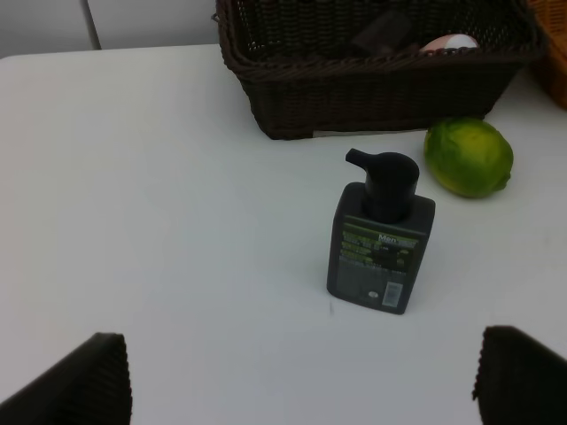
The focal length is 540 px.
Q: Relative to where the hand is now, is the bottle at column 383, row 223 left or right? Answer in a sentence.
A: The lateral correction needed for the bottle at column 383, row 223 is to the right.
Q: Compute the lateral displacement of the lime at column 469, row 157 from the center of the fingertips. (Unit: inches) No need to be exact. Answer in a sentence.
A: Laterally, the lime at column 469, row 157 lies away from the gripper tips by 6in to the right.
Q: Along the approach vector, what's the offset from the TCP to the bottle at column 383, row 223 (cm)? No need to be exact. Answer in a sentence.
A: Only counting the approach direction, the bottle at column 383, row 223 is forward of the fingertip plane by 21cm.
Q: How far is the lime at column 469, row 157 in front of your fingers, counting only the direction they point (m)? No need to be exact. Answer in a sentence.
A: Along the gripper's pointing direction, the lime at column 469, row 157 lies ahead of the fingertips by 0.34m.
